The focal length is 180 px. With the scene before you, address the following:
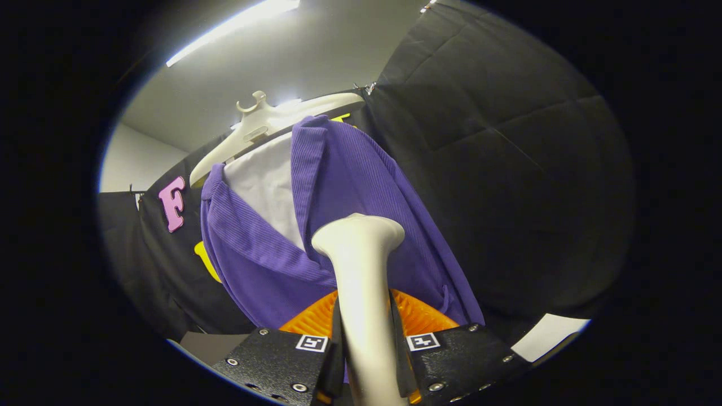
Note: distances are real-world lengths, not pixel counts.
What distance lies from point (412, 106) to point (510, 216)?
0.69 metres

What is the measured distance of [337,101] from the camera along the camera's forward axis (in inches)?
11.69

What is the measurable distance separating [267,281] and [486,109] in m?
0.76

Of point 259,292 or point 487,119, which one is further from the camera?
point 487,119

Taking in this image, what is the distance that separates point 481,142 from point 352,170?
53.1cm

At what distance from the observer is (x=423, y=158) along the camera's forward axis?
820mm

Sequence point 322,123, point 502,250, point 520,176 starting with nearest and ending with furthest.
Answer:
1. point 322,123
2. point 520,176
3. point 502,250

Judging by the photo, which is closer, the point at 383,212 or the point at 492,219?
the point at 383,212

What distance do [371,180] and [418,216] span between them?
92 mm

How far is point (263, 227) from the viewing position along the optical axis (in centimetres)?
23.0

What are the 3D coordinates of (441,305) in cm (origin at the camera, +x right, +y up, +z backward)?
(11.9, -17.1, -23.5)

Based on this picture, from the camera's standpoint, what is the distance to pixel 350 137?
10.16 inches

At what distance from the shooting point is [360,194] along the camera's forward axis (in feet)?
0.83

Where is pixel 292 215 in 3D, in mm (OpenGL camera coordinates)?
(-106, -9, -253)

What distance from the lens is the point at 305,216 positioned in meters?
0.23

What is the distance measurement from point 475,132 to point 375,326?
688mm

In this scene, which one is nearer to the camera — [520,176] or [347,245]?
[347,245]

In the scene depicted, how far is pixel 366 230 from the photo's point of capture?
0.500 ft

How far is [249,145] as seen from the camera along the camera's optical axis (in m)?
0.27

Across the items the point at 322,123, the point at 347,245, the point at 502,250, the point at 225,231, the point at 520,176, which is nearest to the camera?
the point at 347,245

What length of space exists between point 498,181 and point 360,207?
0.54m

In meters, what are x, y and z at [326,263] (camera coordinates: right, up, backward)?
(-0.052, -0.081, -0.234)

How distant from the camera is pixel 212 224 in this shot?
209 mm
